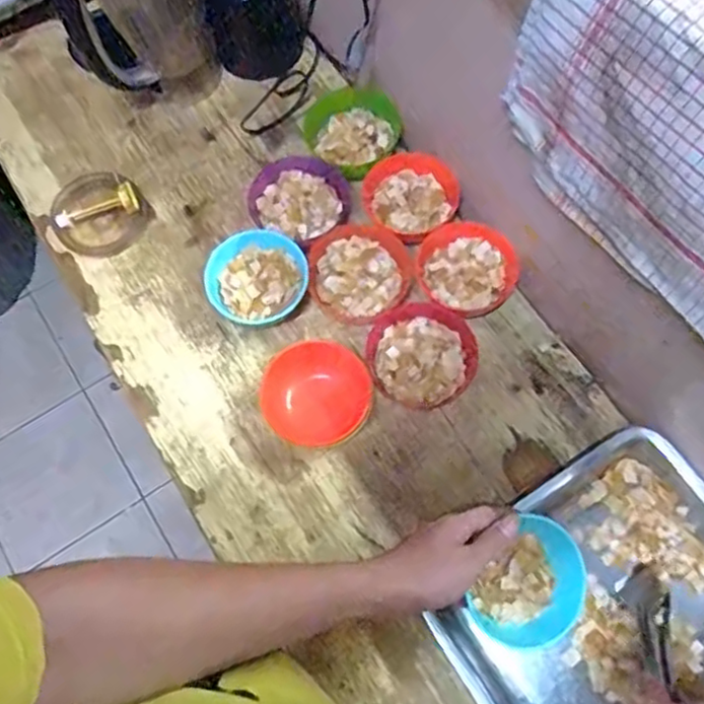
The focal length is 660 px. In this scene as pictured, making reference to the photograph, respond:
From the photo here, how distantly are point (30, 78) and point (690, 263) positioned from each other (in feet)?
2.796

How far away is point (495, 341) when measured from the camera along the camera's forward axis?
2.456ft

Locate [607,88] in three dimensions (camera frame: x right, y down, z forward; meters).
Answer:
(0.183, -0.189, 0.475)

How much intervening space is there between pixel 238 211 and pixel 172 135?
16.3 cm

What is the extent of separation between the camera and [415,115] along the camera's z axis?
0.819 m

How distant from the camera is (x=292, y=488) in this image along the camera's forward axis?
690 mm

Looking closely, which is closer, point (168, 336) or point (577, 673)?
point (577, 673)

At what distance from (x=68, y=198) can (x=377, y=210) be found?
0.376 metres

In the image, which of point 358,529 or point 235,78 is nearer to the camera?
point 358,529

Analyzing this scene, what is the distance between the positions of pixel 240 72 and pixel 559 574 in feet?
2.416

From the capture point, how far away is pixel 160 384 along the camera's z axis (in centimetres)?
73.3

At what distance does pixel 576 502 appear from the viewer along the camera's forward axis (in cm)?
68.4

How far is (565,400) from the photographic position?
0.727 meters

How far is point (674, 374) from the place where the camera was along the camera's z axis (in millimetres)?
620

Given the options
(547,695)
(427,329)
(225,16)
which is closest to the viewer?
(547,695)

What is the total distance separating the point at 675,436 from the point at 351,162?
48.0cm

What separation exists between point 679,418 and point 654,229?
22.8 centimetres

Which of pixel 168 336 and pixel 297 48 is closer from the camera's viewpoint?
pixel 168 336

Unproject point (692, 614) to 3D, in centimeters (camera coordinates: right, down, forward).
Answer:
(33.2, 25.6, 64.6)

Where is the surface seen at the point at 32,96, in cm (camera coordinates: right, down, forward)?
(-43.1, -34.5, 89.6)

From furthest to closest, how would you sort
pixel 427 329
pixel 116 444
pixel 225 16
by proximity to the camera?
pixel 116 444
pixel 225 16
pixel 427 329

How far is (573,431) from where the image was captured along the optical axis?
71.2 cm

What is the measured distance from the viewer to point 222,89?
35.06 inches
